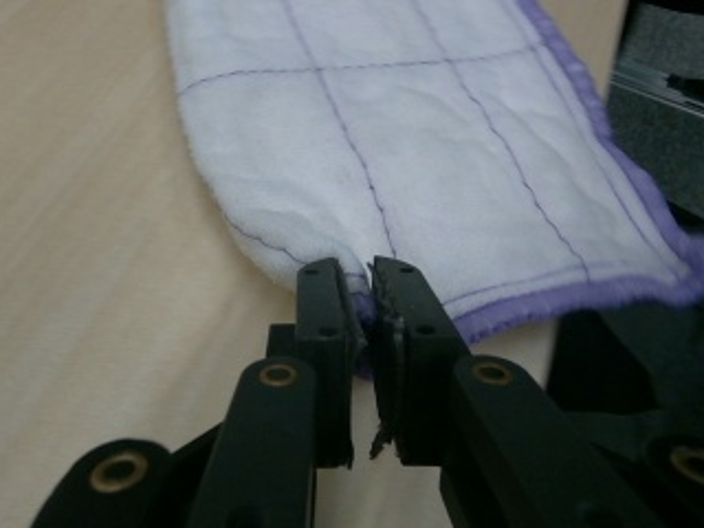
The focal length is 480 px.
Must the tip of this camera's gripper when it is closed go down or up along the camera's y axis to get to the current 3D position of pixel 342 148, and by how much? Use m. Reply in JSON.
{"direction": "up", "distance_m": 0.036}

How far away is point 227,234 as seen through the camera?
123 millimetres

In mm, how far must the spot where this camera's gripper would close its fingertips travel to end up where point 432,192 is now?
30

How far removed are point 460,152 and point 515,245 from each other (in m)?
0.030

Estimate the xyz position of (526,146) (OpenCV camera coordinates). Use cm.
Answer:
(4.6, -3.1, 12.9)

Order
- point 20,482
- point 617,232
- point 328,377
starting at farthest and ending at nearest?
point 617,232
point 20,482
point 328,377

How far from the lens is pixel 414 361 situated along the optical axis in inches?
2.81

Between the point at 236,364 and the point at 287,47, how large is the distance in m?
0.092

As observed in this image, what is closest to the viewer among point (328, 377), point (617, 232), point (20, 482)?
point (328, 377)

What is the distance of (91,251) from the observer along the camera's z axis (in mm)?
117

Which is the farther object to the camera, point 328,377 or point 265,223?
point 265,223

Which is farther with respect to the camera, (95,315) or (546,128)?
(546,128)

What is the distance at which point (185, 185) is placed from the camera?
0.424 feet

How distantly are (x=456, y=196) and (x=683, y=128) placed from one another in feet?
3.833

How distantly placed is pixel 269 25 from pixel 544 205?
0.101m

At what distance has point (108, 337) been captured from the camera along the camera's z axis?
0.359 feet

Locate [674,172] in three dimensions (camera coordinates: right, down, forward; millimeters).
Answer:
(636, -181, 989)

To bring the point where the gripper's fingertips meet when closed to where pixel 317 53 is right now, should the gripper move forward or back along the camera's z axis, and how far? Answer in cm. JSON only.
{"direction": "forward", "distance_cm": 2.6}

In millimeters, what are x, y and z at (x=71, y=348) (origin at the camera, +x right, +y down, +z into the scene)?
(-66, 20, 107)

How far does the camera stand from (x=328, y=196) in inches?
4.34

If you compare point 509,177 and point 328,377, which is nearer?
point 328,377

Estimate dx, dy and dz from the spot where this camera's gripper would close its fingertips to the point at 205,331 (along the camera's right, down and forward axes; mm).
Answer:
(-37, 9, 1)

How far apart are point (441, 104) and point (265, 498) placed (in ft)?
0.377

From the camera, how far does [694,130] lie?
1.045m

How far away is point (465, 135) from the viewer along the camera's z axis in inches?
5.08

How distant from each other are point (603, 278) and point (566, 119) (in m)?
0.053

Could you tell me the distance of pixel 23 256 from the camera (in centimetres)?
11.3
